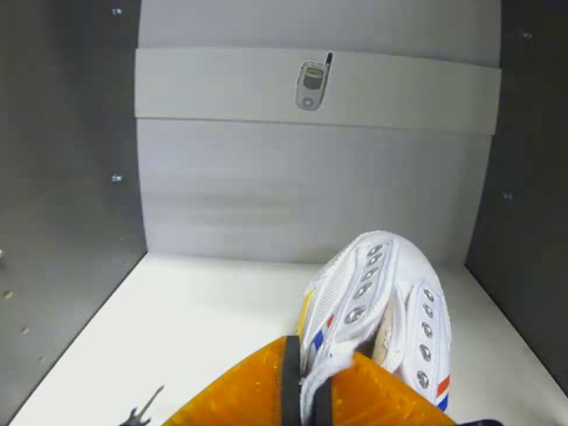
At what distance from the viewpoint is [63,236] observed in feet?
0.790

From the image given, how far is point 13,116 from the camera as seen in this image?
17.2 cm

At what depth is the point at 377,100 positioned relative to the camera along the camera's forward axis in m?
0.319

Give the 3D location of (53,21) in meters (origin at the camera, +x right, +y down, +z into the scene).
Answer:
(-0.151, -0.133, 0.182)

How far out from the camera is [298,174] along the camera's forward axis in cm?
35.4

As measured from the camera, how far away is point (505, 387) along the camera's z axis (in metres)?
0.201

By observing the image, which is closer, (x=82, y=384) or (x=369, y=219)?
(x=82, y=384)

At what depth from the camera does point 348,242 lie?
0.382 m

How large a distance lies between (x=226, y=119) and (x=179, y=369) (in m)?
0.240

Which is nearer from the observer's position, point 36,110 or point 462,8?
point 36,110

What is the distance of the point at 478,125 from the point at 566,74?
123 mm

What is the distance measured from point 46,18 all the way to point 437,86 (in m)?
0.320

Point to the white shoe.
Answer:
[384, 299]

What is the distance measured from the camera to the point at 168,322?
0.278 m

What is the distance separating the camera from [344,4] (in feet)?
0.939

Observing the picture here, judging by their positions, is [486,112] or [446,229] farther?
[446,229]

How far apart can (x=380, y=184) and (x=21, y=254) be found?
0.303m

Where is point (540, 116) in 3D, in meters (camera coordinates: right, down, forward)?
(0.200, -0.082, 0.242)
